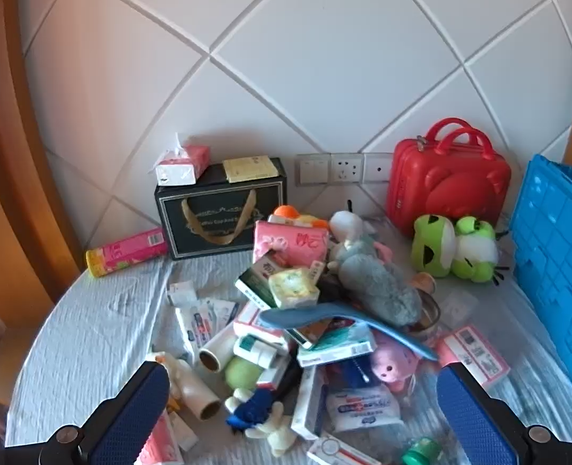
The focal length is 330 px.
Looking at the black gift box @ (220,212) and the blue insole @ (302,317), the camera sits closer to the blue insole.
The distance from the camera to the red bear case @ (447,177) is 66cm.
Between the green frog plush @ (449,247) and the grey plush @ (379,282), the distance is 29cm.
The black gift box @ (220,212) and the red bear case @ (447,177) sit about 50cm from each other.
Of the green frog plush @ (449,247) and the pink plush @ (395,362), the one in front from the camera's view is the pink plush.
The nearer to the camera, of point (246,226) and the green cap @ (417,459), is the green cap @ (417,459).
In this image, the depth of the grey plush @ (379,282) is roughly 45cm.
